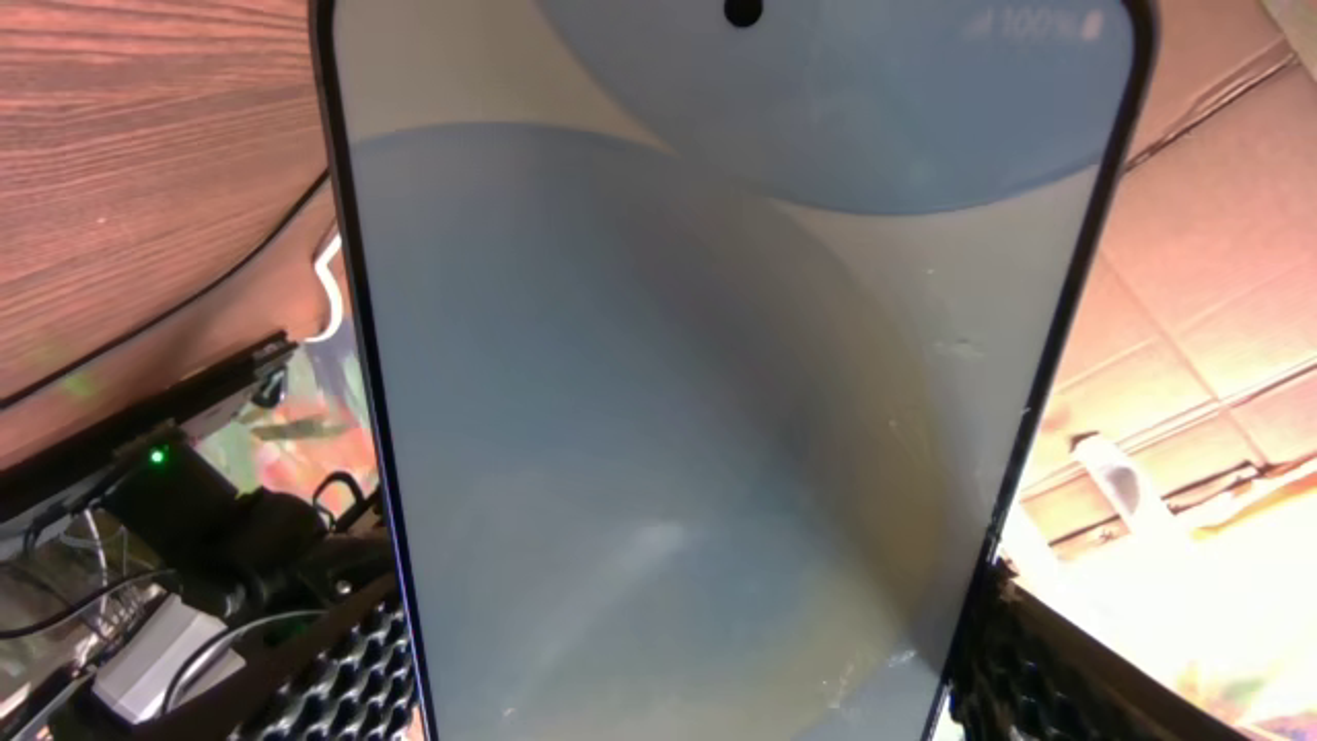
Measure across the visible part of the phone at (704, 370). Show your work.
True size ≈ 7.5 cm
Edges: (365, 370), (1052, 370)
Size in pixels = 1052 − 365 = 687 px
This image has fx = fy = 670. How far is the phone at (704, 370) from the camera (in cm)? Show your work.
Distance = focal length × true size / size in pixels = 670 × 7.5 / 687 = 7.3 cm
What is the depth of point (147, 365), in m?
0.417
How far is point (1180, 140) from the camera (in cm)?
67.7
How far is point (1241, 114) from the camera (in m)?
0.654
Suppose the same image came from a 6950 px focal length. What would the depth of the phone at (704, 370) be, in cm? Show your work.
Distance = focal length × true size / size in pixels = 6950 × 7.5 / 687 = 75.9 cm
